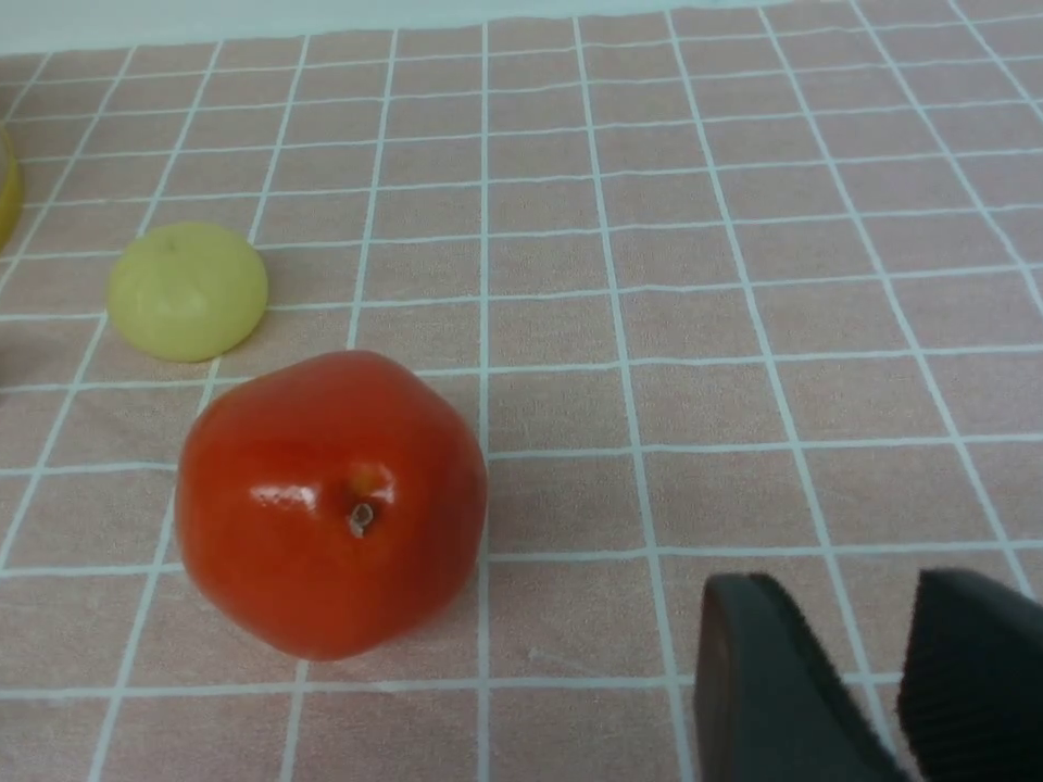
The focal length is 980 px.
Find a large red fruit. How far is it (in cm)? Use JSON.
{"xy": [329, 512], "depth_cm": 21.7}
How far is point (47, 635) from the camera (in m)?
0.280
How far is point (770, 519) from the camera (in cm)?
29.0
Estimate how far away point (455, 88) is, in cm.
48.9
